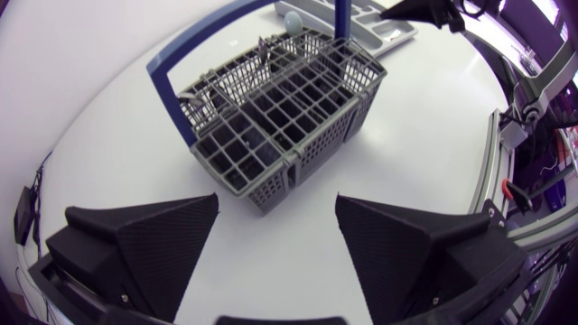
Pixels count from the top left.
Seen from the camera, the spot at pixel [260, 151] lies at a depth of 0.178 meters.
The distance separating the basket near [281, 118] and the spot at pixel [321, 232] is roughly 0.154 meters.
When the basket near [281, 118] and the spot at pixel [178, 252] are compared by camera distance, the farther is the basket near [281, 118].
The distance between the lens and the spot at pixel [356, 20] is 0.416 meters.
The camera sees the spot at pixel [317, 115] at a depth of 0.185 meters.
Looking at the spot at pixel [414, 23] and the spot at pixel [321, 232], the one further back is the spot at pixel [414, 23].
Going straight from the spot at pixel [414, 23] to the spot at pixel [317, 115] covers 0.668 meters.
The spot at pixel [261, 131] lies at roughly 0.174 meters from the camera.
